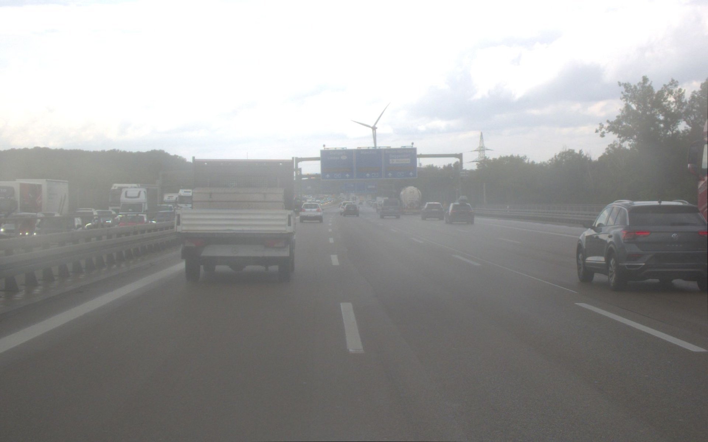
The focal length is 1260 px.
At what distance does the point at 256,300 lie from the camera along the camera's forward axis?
18.7 metres

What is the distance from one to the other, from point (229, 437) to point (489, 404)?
6.77 ft

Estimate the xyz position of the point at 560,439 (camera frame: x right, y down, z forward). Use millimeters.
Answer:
(1317, 1403, 7978)

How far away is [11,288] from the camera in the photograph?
55.1 ft

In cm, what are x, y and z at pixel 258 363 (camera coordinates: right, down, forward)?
(-86, 134, 1157)

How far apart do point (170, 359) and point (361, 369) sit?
184 cm

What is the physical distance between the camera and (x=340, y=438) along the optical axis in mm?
7941

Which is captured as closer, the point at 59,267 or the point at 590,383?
the point at 590,383

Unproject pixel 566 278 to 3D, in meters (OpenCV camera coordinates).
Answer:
(4.13, 1.18, 24.28)

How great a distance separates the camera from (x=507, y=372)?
11.1 meters

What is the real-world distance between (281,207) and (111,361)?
9.42 meters

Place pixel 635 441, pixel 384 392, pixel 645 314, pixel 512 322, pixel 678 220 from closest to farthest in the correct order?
1. pixel 635 441
2. pixel 384 392
3. pixel 512 322
4. pixel 645 314
5. pixel 678 220

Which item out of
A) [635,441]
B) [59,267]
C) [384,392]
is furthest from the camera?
[59,267]

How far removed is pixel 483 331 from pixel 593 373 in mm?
3700

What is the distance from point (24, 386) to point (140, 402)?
4.11ft

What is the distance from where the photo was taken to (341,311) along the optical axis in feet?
55.9

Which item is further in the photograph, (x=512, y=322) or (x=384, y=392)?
(x=512, y=322)

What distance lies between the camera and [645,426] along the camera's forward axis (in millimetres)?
8433

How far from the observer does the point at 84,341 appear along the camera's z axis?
43.3ft

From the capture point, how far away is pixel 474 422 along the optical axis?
856cm

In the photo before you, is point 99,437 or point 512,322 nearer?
point 99,437

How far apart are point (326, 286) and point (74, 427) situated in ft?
43.9

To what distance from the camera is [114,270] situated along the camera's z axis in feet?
80.7
